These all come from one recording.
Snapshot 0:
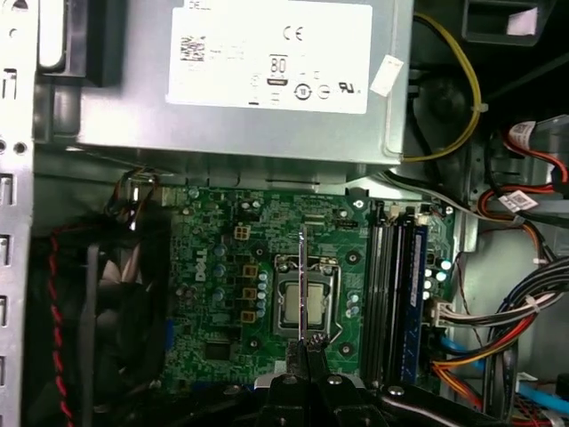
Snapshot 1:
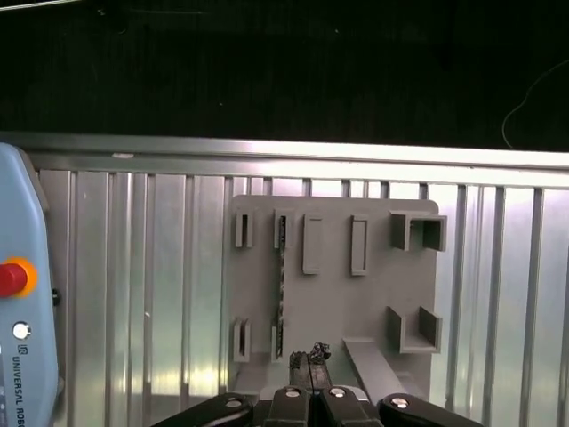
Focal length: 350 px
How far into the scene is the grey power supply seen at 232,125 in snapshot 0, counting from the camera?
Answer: 14.0 centimetres
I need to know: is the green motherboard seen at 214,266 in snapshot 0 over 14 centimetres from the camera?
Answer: yes
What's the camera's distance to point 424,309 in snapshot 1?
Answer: 34.5 centimetres
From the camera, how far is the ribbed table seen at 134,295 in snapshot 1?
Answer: 36.2 centimetres
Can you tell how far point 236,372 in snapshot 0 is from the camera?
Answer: 28.8 centimetres
